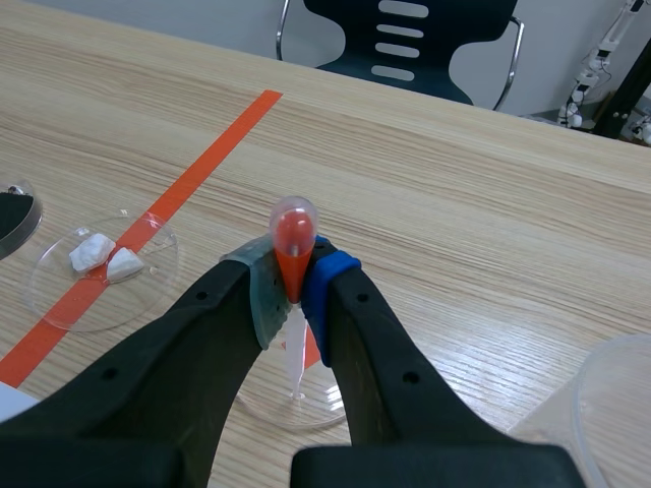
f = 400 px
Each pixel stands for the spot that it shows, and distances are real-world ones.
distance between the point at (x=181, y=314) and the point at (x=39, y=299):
0.215 meters
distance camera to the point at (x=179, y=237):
0.275 meters
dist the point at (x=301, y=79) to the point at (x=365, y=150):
0.128 meters
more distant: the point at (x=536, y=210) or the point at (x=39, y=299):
The point at (x=536, y=210)
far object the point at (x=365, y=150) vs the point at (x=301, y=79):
The point at (x=301, y=79)
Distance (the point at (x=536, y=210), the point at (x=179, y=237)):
0.265 meters
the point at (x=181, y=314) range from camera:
0.082 meters
